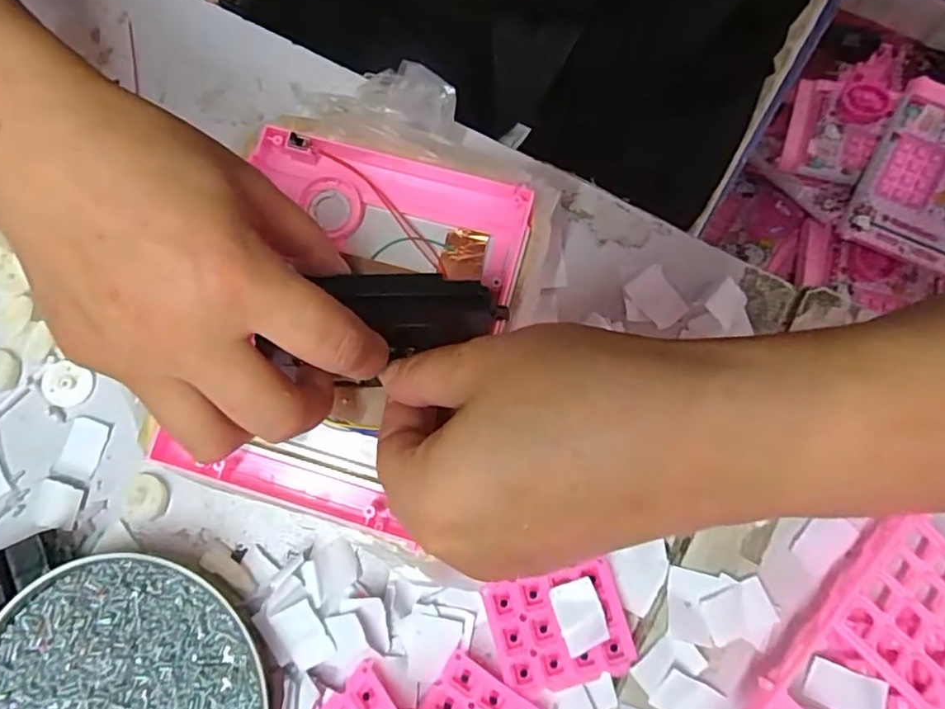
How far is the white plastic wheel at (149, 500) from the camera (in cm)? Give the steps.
Edge pixels: (145, 472), (145, 522)
Real size ≈ 2.5 cm
Size in pixels = 522 - 472 = 50 px
Focal length ≈ 590 px
Distance = focal length × real size / size in pixels = 590 × 2.5 / 50 = 29.5 cm
